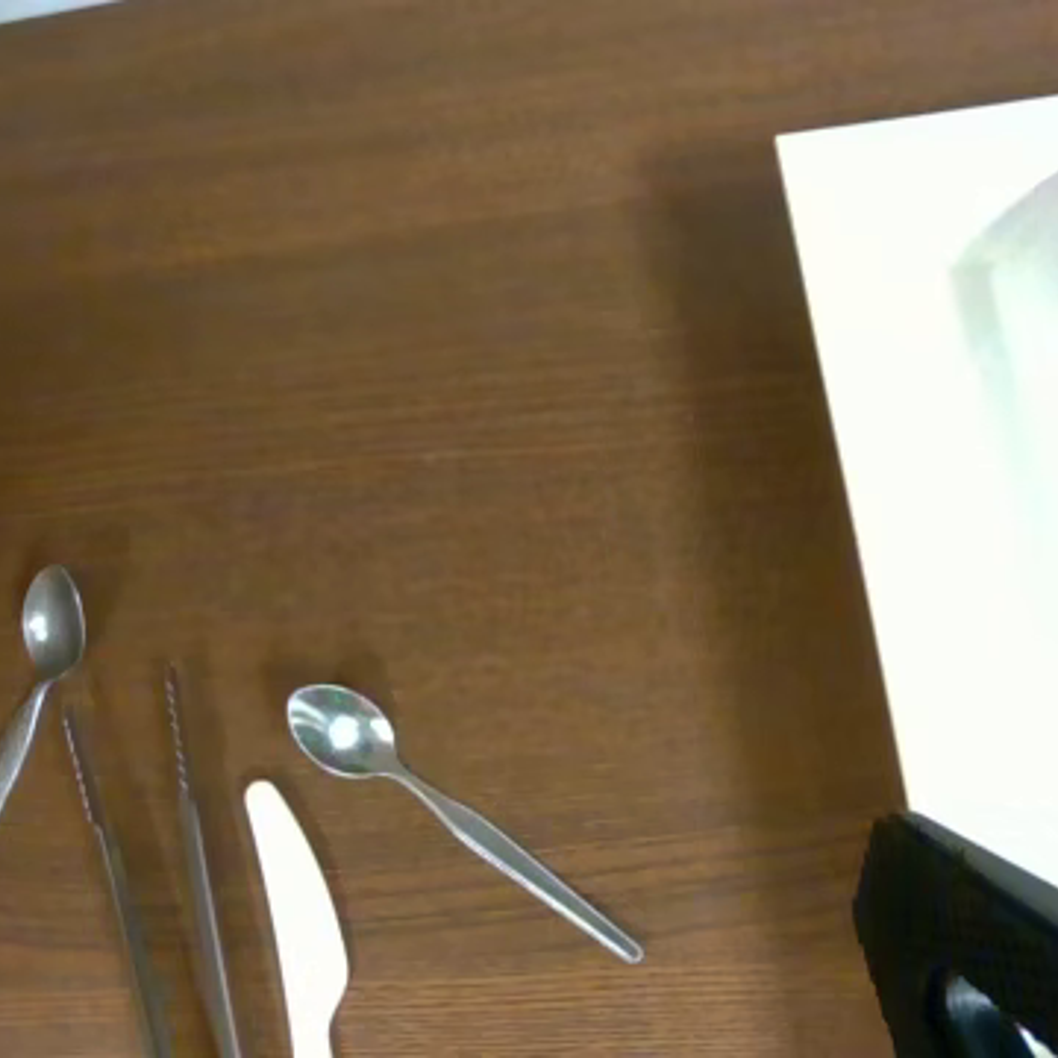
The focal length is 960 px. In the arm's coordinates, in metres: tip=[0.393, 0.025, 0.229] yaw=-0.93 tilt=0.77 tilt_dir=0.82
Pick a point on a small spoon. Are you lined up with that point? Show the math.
Small spoon: pixel (456, 800)
Spot straight below the gripper: (532, 839)
Offset right in the image: about -0.026 m
Offset up in the image: about 0.012 m
Image right, in the arm's axes = (cos(yaw), sin(yaw)) = (cos(-0.93), sin(-0.93)) = (0.598, -0.802)
Image up, in the arm's axes = (-sin(yaw), cos(yaw)) = (0.802, 0.598)
Move = offset right * image right + offset up * image up = -0.026 * (0.598, -0.802) + 0.012 * (0.802, 0.598) = (-0.006, 0.028) m
Target = tip + move = (0.393, 0.025) + (-0.006, 0.028) = (0.387, 0.053) m
Length of the move = sqrt((-0.006)^2 + 0.028^2) = 0.029 m
Lined up (within 0.02 m)? 0.029 >= 0.02, so no
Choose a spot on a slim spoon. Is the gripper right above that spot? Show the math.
Slim spoon: pixel (33, 706)
Spot straight below the gripper: (532, 839)
Offset right in the image: about -0.186 m
Offset up in the image: about 0.045 m
Image right, in the arm's axes = (cos(yaw), sin(yaw)) = (cos(-0.93), sin(-0.93)) = (0.598, -0.802)
Image up, in the arm's axes = (-sin(yaw), cos(yaw)) = (0.802, 0.598)
Move = offset right * image right + offset up * image up = -0.186 * (0.598, -0.802) + 0.045 * (0.802, 0.598) = (-0.075, 0.176) m
Target = tip + move = (0.393, 0.025) + (-0.075, 0.176) = (0.318, 0.201) m
Length of the move = sqrt((-0.075)^2 + 0.176^2) = 0.191 m
Lined up (within 0.02 m)? 0.191 >= 0.02, so no
